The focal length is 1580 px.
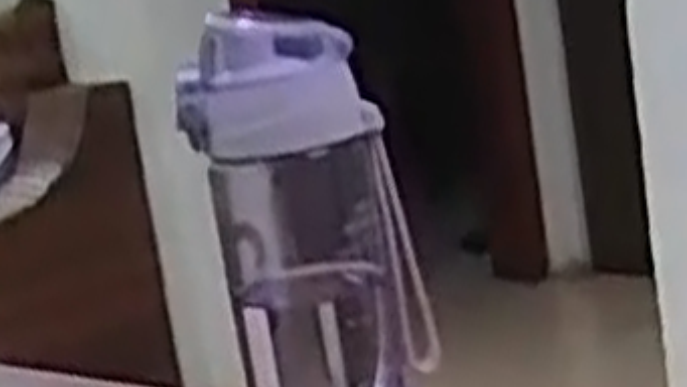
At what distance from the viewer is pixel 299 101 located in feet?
2.22

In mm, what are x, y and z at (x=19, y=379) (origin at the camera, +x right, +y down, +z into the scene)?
(-206, 119, 1030)

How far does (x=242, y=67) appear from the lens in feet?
2.19

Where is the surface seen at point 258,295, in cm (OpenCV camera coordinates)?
(-3.6, 4.4, 68.0)

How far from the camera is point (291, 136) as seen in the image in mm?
665

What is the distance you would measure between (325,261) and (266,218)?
32mm

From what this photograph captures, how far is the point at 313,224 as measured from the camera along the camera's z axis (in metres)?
0.68

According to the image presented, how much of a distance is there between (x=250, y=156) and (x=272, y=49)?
4.7 cm

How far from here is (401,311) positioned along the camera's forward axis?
2.253 feet

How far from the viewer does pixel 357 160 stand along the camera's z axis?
0.67 metres

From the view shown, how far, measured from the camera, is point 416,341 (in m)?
0.71

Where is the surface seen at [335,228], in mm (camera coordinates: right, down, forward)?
(-3, 15, 679)

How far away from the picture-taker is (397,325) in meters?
0.69

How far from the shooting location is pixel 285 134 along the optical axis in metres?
0.66

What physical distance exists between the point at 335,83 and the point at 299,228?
6.5 centimetres

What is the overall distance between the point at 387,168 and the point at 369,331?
7.0cm
